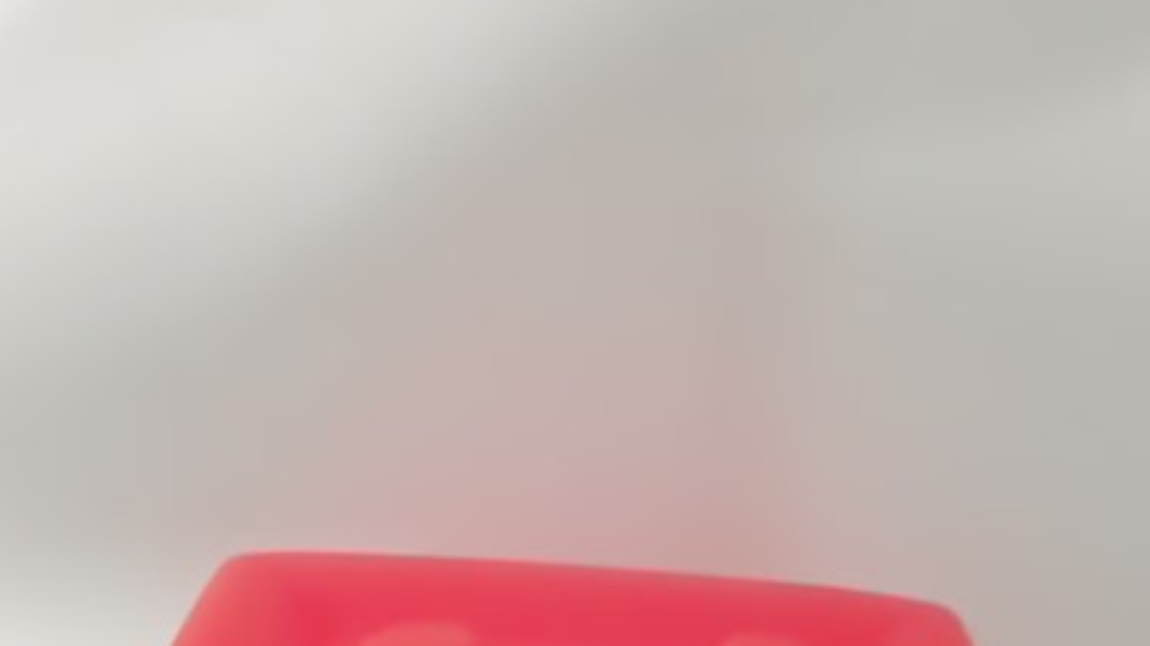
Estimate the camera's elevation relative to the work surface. about 5.1 inches
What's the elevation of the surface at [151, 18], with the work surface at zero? about 0.0 inches
